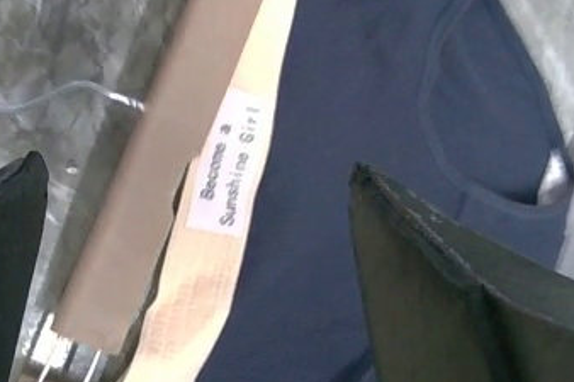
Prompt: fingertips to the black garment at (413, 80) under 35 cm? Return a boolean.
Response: true

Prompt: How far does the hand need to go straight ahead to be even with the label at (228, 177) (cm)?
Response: 7.8 cm

